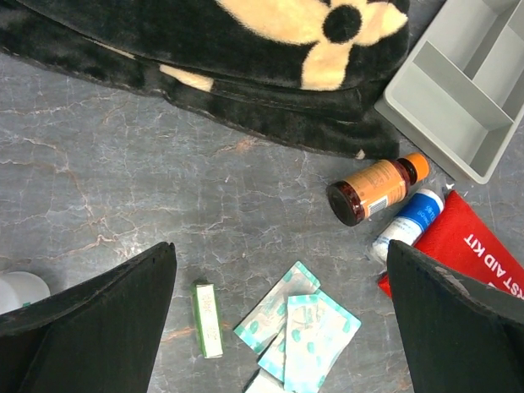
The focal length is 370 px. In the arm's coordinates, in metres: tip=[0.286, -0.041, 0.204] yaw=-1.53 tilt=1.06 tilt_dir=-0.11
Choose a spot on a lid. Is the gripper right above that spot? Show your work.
Lid: at (414, 158)
Where the gripper would land: (229, 256)
Error right in the image ≈ 0.175 m
Error up in the image ≈ 0.093 m
Image right, in the arm's axes = (cos(yaw), sin(yaw)) = (cos(-1.53), sin(-1.53)) = (0.041, -0.999)
Image up, in the arm's axes = (-sin(yaw), cos(yaw)) = (0.999, 0.041)
Move = error right * image right + error up * image up = 0.175 * (0.041, -0.999) + 0.093 * (0.999, 0.041) = (0.100, -0.171) m
Target = tip + move = (0.286, -0.041) + (0.100, -0.171) = (0.386, -0.212) m
Length of the move = sqrt(0.100^2 + (-0.171)^2) = 0.198 m
Lined up (within 0.02 m)? 0.198 >= 0.02, so no
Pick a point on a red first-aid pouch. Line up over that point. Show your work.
Red first-aid pouch: at (459, 241)
Where the gripper would land: (229, 256)
Error right in the image ≈ 0.233 m
Error up in the image ≈ 0.013 m
Image right, in the arm's axes = (cos(yaw), sin(yaw)) = (cos(-1.53), sin(-1.53)) = (0.041, -0.999)
Image up, in the arm's axes = (-sin(yaw), cos(yaw)) = (0.999, 0.041)
Move = error right * image right + error up * image up = 0.233 * (0.041, -0.999) + 0.013 * (0.999, 0.041) = (0.023, -0.232) m
Target = tip + move = (0.286, -0.041) + (0.023, -0.232) = (0.309, -0.273) m
Length of the move = sqrt(0.023^2 + (-0.232)^2) = 0.233 m
Lined up already (within 0.02 m)? 0.233 >= 0.02, so no
